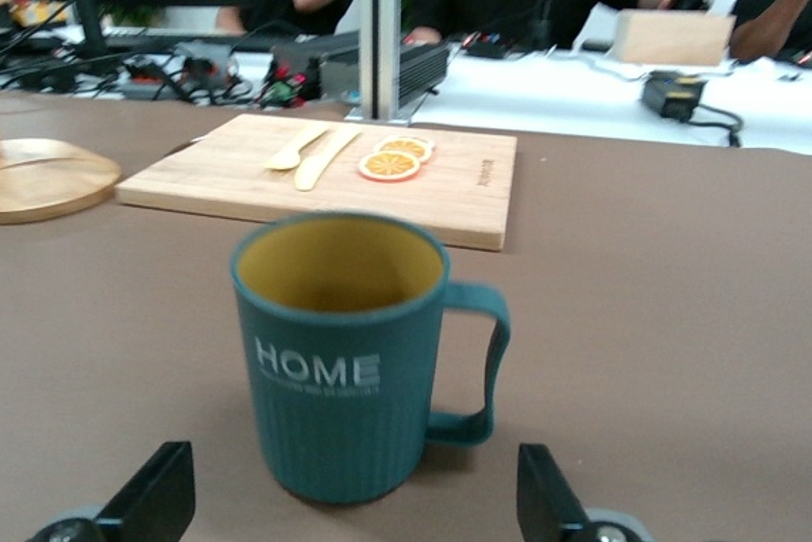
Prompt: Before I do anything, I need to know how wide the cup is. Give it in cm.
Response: about 10.4 centimetres

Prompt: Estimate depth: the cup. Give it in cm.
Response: about 23.5 centimetres

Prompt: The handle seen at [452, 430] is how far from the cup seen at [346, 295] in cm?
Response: about 7.8 centimetres

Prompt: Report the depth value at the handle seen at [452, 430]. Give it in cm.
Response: about 24.8 centimetres

